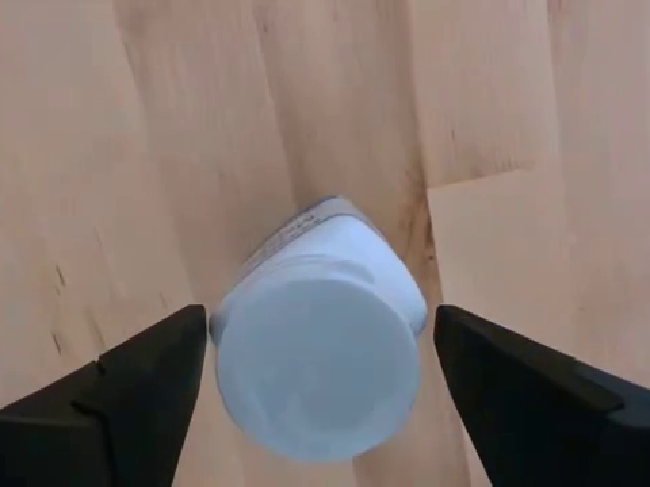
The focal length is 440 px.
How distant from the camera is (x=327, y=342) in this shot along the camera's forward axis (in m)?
0.08

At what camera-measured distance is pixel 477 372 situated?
0.09 meters

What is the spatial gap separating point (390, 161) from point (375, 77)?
0.03 meters

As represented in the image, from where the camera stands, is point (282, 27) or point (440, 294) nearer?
point (282, 27)

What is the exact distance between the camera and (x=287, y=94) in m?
0.15

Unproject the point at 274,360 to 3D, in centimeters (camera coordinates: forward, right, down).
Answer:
(7.8, -0.9, 2.1)

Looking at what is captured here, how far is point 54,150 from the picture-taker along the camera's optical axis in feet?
0.50

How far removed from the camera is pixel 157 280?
0.16 metres

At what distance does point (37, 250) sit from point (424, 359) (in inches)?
6.10

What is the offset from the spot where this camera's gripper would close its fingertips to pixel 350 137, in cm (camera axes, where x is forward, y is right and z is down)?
(4.4, 0.8, -5.6)

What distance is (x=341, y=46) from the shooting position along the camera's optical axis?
14.7cm

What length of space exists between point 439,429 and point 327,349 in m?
0.12

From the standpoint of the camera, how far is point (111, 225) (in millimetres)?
158

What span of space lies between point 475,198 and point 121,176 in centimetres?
12.7

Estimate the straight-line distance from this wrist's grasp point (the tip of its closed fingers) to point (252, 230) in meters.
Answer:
0.06

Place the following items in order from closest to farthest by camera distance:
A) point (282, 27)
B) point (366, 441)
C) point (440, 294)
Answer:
1. point (366, 441)
2. point (282, 27)
3. point (440, 294)

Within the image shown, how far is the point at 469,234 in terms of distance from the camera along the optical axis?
16.1cm

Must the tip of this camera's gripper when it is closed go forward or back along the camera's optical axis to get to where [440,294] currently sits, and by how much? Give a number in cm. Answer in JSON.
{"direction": "forward", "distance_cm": 5.6}

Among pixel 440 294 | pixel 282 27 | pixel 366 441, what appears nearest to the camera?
pixel 366 441

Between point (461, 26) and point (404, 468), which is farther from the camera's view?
point (404, 468)

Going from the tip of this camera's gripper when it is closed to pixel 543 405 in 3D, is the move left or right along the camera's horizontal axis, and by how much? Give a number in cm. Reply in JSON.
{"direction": "right", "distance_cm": 3.4}

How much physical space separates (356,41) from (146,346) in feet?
0.39

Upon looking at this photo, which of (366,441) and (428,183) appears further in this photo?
(428,183)

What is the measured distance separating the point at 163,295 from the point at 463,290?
0.11 meters

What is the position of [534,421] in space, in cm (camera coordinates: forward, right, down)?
(7.5, 3.4, 2.9)

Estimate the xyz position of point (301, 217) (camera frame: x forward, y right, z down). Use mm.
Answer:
(150, -8, -9)

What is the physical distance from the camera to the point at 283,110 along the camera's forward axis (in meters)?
0.15
